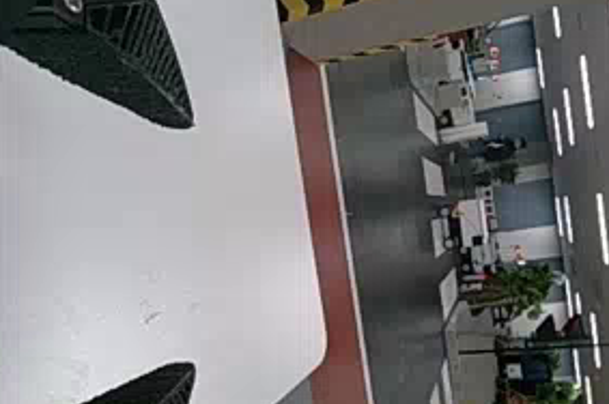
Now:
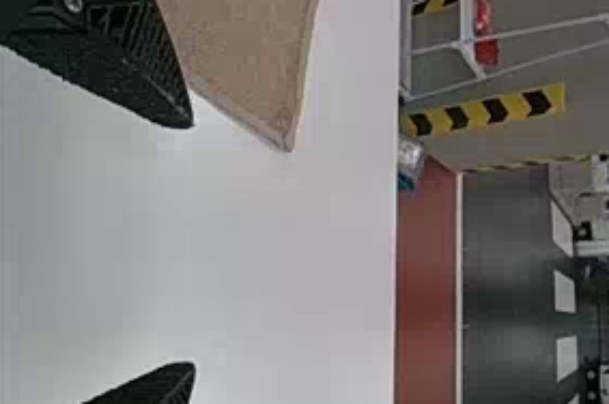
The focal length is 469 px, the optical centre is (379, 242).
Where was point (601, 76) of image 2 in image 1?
out of view
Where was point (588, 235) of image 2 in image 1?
[449, 122]
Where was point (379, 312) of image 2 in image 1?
[283, 133]
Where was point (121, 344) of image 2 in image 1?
[105, 114]
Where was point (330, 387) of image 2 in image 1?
[257, 183]
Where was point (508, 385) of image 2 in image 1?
[394, 265]
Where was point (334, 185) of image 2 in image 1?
[229, 18]
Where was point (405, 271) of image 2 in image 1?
hidden
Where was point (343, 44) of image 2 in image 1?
out of view
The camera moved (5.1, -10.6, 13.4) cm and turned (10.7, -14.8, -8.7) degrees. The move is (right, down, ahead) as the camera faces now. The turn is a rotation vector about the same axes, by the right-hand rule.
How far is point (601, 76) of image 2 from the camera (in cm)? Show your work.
Same point in image 1: out of view, so can't triangulate
Depth by eye ~ 193.2 cm
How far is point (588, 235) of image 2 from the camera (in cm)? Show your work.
Same point in image 1: (449, 122)
Lens distortion: small
Corrected for the turn = (449, 122) rotated by (-10.7, 14.8, 8.7) degrees = (589, 228)
Parallax in y = 228 - 235 = -7 px, too small to triangulate
Depth by eye ~ 854.1 cm
